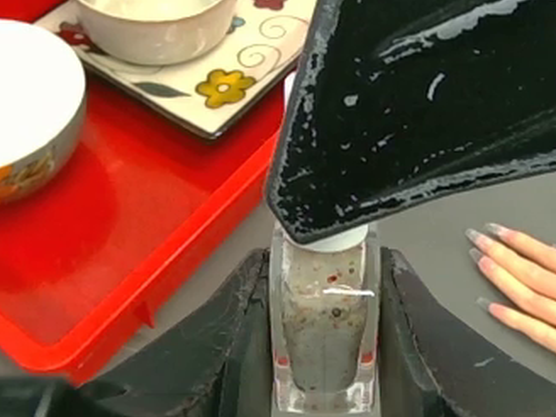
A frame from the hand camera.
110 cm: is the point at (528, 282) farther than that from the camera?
no
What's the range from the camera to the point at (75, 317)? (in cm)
45.3 cm
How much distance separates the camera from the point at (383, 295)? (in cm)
12.0 cm
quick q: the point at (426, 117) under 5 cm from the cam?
no
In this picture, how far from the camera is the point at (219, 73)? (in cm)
55.4 cm
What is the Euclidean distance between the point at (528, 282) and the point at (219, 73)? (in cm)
29.5 cm
